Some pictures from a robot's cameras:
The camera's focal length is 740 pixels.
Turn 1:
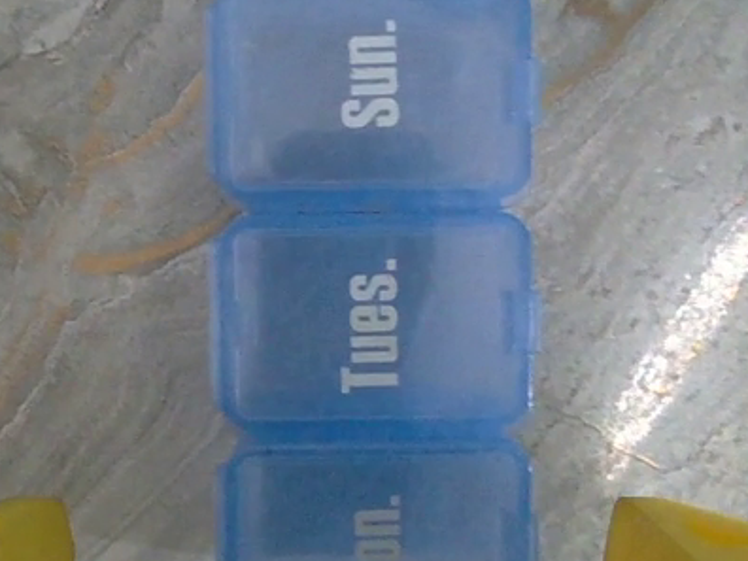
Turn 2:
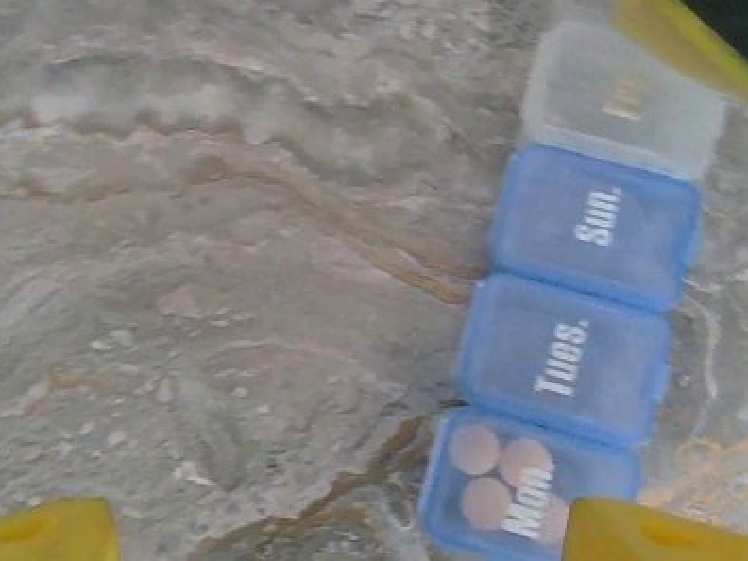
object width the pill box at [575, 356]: 0.028 meters
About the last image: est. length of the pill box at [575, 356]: 0.041 meters
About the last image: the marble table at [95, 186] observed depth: 0.188 meters
